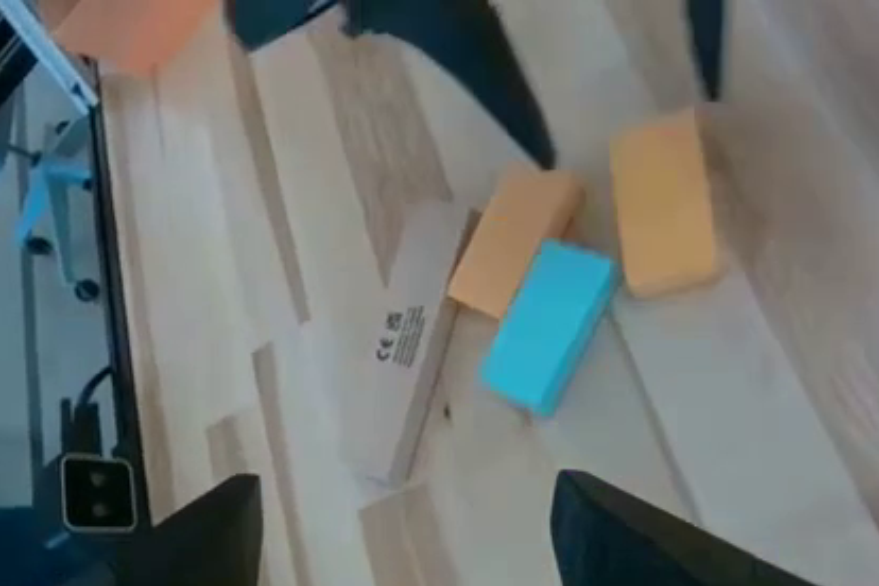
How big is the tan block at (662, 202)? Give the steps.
Actual span ≈ 6.2 cm
Edges: (651, 122), (675, 290)
Apparent span = sqrt((675 - 651)^2 + (290 - 122)^2) = 170 px
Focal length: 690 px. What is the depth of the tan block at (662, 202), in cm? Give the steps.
Depth = focal length * actual span / apparent span = 690 * 6.2 / 170 = 25.2 cm
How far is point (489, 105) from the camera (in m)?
0.214
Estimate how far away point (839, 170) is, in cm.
22.0
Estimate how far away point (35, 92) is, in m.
2.172
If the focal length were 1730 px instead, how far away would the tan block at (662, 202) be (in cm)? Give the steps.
Depth = focal length * actual span / apparent span = 1730 * 6.2 / 170 = 63.1 cm
